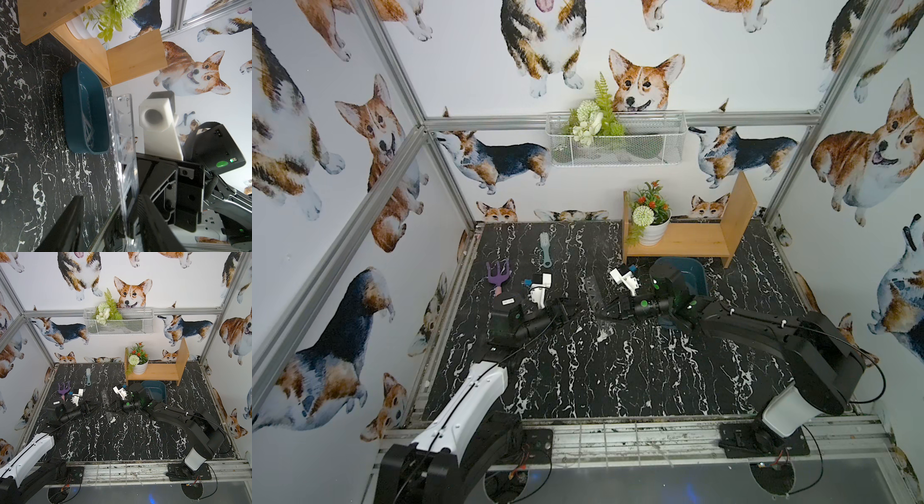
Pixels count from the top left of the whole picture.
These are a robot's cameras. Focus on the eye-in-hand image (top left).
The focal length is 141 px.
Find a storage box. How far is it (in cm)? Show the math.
Location: (68, 104)
Opposite edges: (81, 61), (88, 152)
Span in pixels = sqrt((88 - 81)^2 + (152 - 61)^2) = 91 px
Real span: about 23.2 cm
Distance = focal length * real span / span in pixels = 141 * 23.2 / 91 = 35.9 cm
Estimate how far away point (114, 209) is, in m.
0.553
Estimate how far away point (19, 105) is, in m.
0.261
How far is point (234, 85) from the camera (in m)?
0.663
